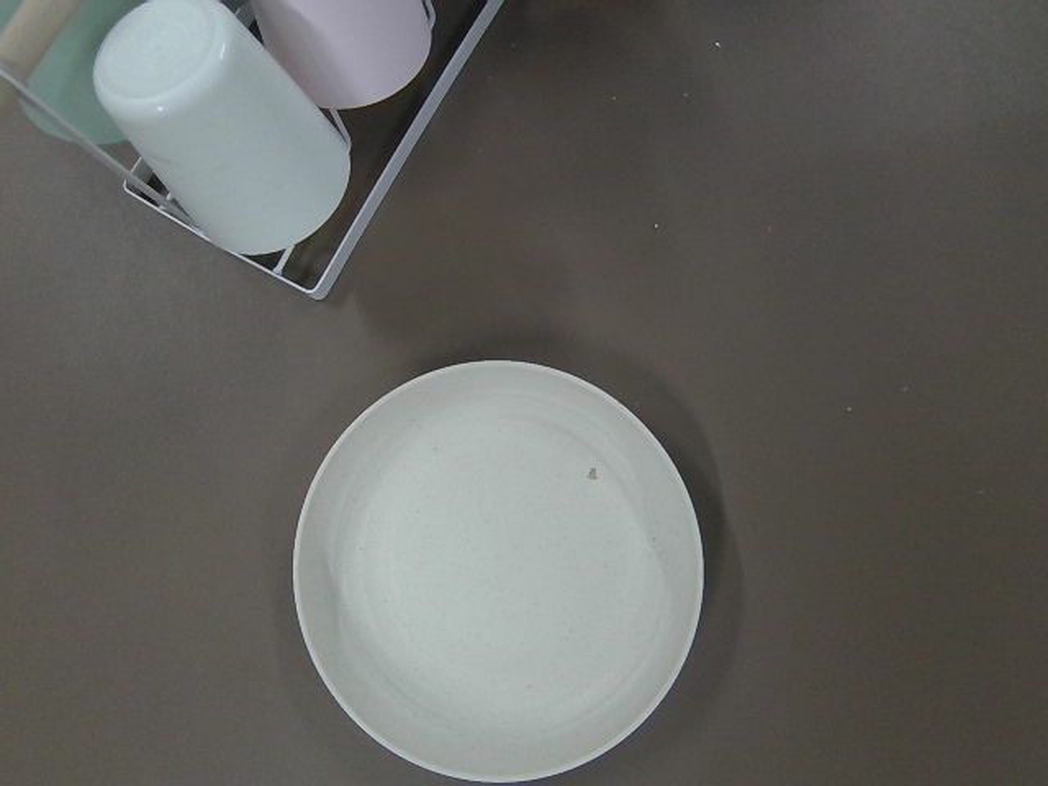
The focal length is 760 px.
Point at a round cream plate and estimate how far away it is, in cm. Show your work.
Position in the image: (500, 547)
Endpoints: (295, 571), (703, 571)
Span in the image = 703 − 295 = 408 px
Physical span ≈ 19.7 cm
Depth = focal length × physical span ÷ span in the image = 760 × 19.7 ÷ 408 = 36.7 cm
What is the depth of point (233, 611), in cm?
40.0
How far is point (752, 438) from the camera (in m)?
0.390
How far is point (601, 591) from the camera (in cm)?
38.3
